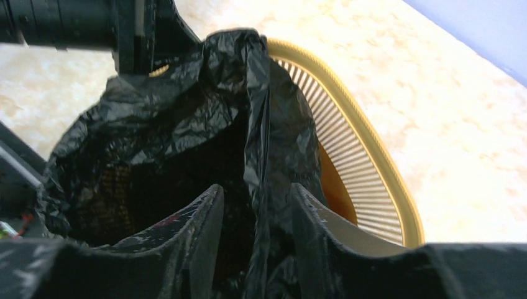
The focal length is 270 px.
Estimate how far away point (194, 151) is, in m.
0.25
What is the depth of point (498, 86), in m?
0.54
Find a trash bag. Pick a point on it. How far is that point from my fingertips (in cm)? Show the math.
Where the fingertips would meet: at (256, 188), depth ≈ 14.9 cm
Trash bag: at (189, 129), depth ≈ 24.1 cm
Forward = object depth - fingertip depth = 24.1 - 14.9 = 9.2 cm
Right of the fingertips ≈ -6.3 cm
Down from the fingertips ≈ -4.0 cm
Distance = √(forward² + right² + down²) = √(9.2² + (-6.3)² + (-4.0)²) = 11.8 cm
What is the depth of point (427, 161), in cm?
50.8
